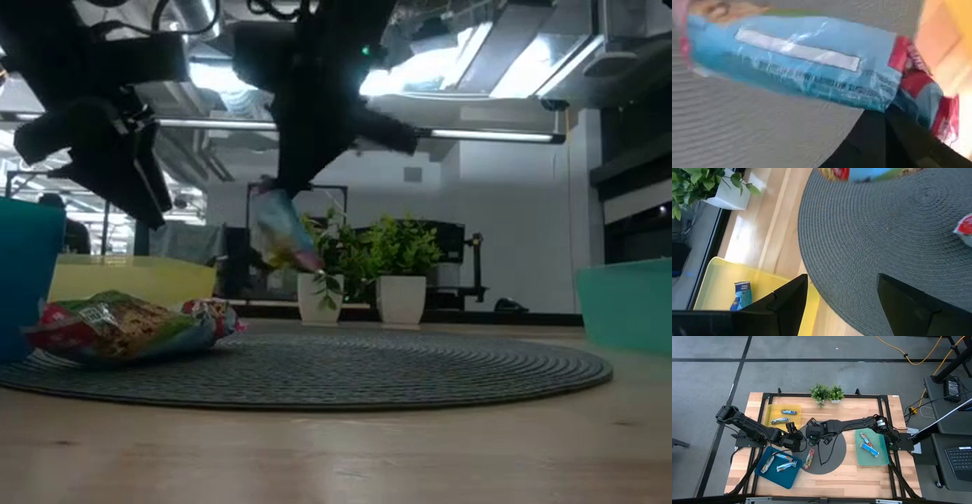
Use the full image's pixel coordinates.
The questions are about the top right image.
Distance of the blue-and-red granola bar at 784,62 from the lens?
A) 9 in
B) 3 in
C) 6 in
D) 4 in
D
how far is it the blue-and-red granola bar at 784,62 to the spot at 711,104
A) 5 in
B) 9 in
A
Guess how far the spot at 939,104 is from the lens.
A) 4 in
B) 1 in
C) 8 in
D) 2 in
A
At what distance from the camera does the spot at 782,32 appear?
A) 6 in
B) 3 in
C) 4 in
C
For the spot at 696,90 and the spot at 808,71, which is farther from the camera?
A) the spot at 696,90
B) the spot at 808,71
A
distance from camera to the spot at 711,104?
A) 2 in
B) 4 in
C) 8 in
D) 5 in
C
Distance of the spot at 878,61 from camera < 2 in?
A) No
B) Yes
A
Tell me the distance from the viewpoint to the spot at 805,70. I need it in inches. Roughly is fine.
4 in
